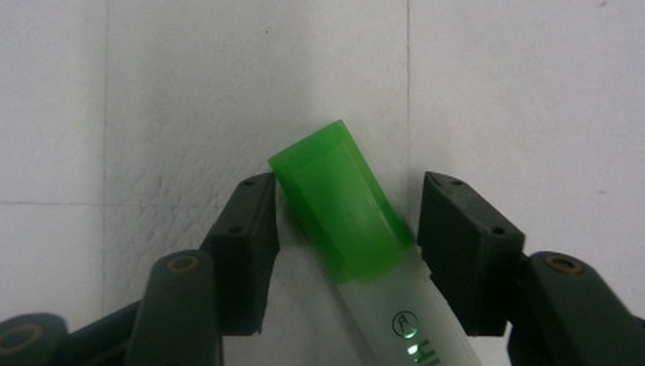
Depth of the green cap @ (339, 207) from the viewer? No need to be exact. 10 cm
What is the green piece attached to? end of a whitish translucent body
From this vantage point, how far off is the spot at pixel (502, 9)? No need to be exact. 11 cm
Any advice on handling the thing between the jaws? Close the jaws gently and evenly so the plastic doesn't get squashed or slip out.
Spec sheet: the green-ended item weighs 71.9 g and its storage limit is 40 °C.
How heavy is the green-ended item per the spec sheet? 71.9 g
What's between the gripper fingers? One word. tube
